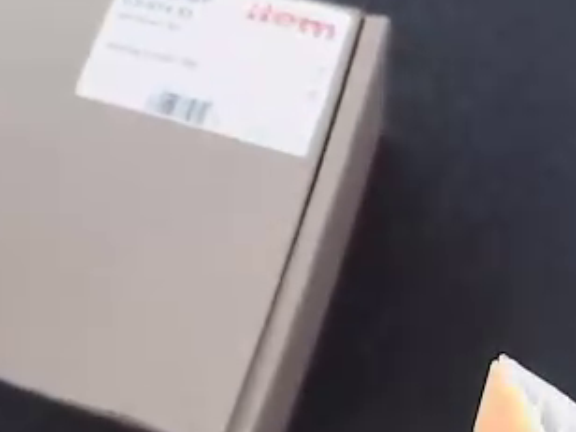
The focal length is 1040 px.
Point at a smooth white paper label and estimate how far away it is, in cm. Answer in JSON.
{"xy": [217, 57], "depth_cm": 28.3}
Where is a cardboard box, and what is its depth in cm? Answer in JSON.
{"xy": [101, 159], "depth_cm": 28.3}
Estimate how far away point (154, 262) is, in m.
0.272
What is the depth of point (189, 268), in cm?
27.0
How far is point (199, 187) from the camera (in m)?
0.274
